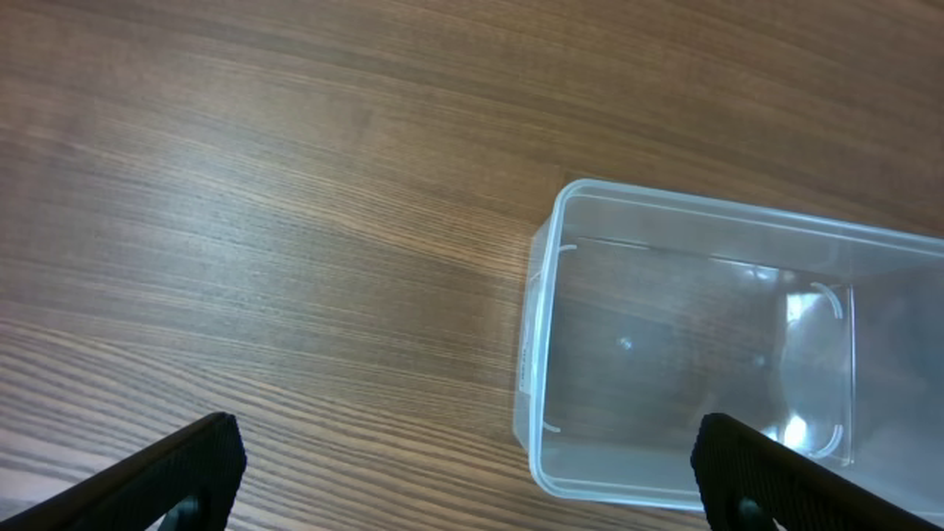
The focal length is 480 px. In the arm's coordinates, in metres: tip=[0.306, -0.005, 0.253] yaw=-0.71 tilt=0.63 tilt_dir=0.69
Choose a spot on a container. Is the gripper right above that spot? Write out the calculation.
Container: pixel (748, 311)
Where the gripper would land: (425, 369)
Gap right in the picture ≈ 0.268 m
Gap up in the picture ≈ 0.047 m
Picture right, in the arm's axes = (cos(yaw), sin(yaw)) = (cos(-0.71), sin(-0.71)) = (0.758, -0.652)
Picture up, in the arm's axes = (-sin(yaw), cos(yaw)) = (0.652, 0.758)
Move = gap right × picture right + gap up × picture up = 0.268 × (0.758, -0.652) + 0.047 × (0.652, 0.758) = (0.234, -0.139) m
New position = tip + move = (0.306, -0.005) + (0.234, -0.139) = (0.540, -0.144) m
Length of the move = √(0.234² + (-0.139)²) = 0.272 m
Lined up (within 0.02 m)? 0.272 ≥ 0.02, so no
